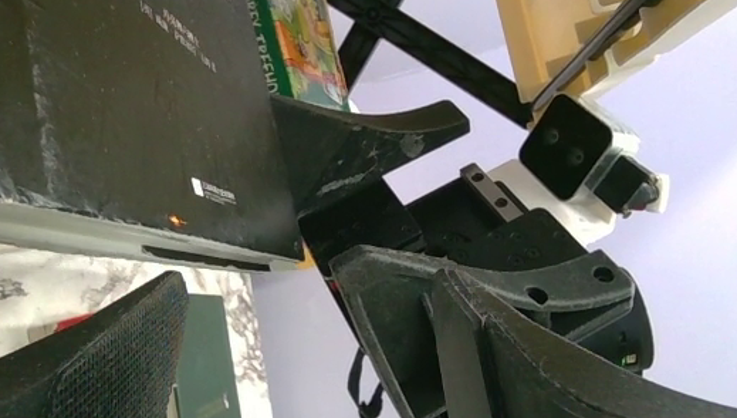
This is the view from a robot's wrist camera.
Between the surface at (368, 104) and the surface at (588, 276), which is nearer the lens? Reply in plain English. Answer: I'd say the surface at (588, 276).
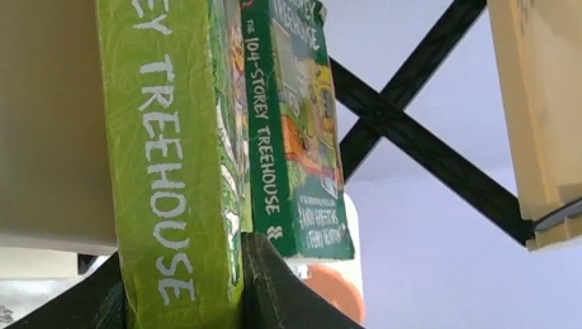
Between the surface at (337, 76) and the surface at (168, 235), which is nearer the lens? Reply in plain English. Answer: I'd say the surface at (168, 235).
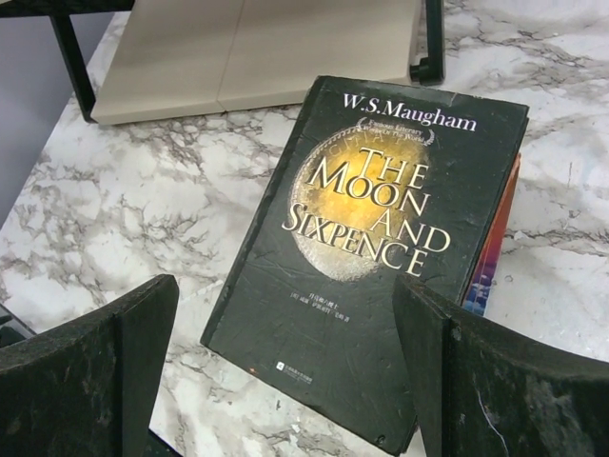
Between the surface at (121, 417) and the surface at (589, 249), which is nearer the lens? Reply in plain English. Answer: I'd say the surface at (121, 417).
